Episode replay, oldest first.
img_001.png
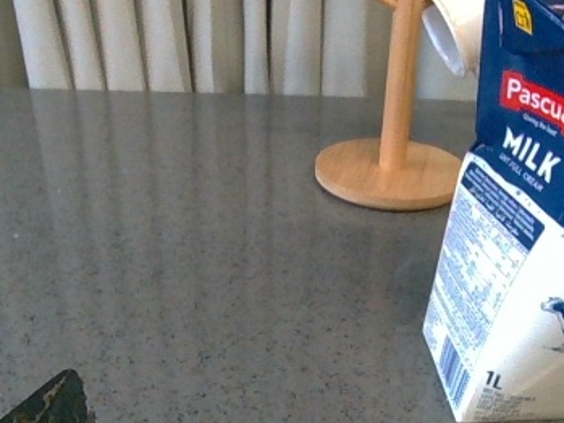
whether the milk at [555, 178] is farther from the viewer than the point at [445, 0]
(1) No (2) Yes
1
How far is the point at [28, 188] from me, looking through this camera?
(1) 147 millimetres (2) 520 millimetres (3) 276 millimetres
2
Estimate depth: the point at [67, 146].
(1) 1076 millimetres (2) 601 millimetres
2
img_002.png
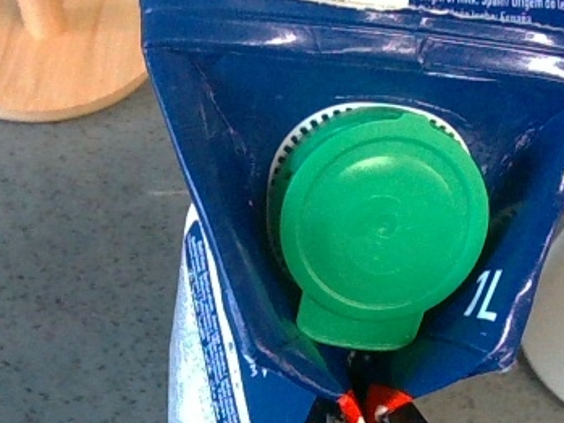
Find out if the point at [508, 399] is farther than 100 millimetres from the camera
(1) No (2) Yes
2
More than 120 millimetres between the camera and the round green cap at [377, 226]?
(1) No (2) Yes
1
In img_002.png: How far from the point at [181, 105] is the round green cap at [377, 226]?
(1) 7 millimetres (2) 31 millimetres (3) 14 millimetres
2
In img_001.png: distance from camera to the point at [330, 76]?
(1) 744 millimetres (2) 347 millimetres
1
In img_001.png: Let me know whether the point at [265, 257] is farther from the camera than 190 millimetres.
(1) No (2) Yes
2
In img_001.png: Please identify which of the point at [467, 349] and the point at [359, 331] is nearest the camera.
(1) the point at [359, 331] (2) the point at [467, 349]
2
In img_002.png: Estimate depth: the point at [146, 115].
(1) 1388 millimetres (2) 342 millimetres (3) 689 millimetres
2
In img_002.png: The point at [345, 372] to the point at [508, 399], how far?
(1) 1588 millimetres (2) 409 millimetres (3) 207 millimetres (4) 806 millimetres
3
